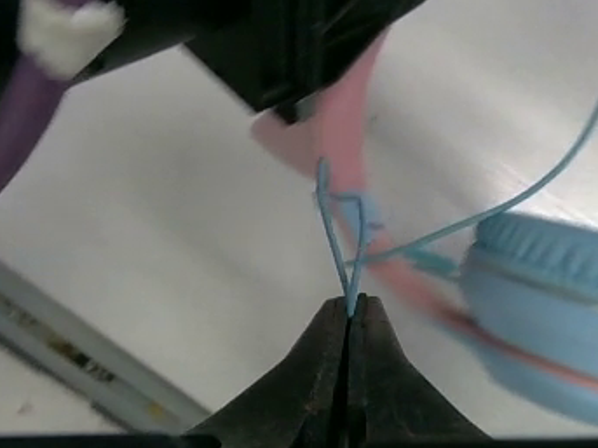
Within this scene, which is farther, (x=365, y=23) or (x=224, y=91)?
(x=224, y=91)

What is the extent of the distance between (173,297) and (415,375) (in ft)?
1.02

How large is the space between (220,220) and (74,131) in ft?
0.33

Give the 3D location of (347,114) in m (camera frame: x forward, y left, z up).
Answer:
(0.256, -0.018, 0.041)

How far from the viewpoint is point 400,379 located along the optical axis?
97mm

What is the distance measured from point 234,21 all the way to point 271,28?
0.01 meters

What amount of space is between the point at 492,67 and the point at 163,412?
0.907ft

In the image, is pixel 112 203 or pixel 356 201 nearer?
pixel 356 201

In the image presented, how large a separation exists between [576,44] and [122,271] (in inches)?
11.91

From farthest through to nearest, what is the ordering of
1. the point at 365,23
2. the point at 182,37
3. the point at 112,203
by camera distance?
the point at 112,203 > the point at 365,23 > the point at 182,37

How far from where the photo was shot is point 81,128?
16.41 inches

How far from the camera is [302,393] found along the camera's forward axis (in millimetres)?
94

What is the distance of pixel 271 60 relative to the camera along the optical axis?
0.19 meters

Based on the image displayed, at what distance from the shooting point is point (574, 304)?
0.17 metres

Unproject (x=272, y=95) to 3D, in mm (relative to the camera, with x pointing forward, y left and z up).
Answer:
(199, 7, 37)

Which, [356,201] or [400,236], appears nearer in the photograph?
[356,201]

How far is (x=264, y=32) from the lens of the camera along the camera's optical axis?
0.598ft

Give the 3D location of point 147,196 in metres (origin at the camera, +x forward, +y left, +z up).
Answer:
(0.408, 0.086, 0.016)

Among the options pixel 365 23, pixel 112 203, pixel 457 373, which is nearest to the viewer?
pixel 365 23

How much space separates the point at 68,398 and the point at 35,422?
21 millimetres

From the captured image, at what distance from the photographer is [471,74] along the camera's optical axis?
1.343 feet

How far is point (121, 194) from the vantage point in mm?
409

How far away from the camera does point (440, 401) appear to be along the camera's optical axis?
8.9 cm
